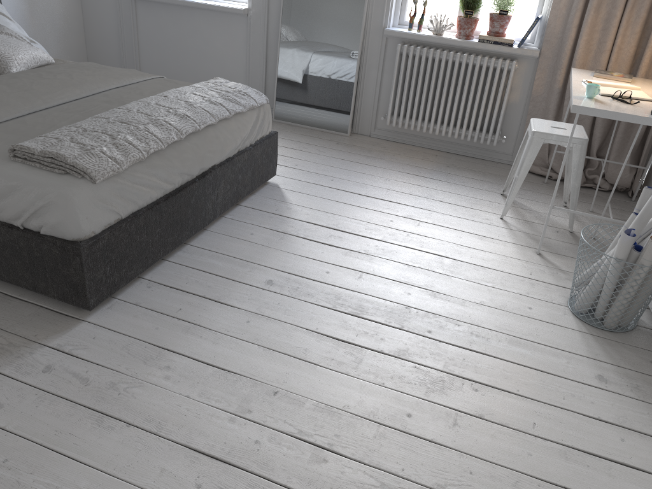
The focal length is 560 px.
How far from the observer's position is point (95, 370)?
1.92 metres

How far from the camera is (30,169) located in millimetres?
2061

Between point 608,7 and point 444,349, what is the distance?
2.62 metres

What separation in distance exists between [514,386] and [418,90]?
2636mm

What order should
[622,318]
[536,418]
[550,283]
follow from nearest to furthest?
[536,418], [622,318], [550,283]

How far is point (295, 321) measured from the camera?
2.27 metres

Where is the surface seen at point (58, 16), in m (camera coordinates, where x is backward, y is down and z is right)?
(-4.79, -1.92, -2.27)

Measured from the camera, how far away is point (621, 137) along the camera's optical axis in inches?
144

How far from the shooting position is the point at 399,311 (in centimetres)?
239

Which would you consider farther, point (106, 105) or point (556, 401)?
point (106, 105)

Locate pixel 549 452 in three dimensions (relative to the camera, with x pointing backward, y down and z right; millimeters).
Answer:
(-1785, 663, 707)

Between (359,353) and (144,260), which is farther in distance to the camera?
(144,260)

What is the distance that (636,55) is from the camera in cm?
358

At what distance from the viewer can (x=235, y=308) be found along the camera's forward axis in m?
2.31

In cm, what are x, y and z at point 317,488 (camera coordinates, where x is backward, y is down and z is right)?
(-159, 69, -2)

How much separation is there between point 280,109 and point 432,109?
47.9 inches

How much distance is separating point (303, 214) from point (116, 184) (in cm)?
121

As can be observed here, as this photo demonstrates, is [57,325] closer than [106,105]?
Yes

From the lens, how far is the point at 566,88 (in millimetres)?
3711

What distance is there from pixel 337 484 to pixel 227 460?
326 mm

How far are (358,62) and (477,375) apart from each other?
2846 millimetres

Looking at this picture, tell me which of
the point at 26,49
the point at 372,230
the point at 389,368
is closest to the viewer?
the point at 389,368

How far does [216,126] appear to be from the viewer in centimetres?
274
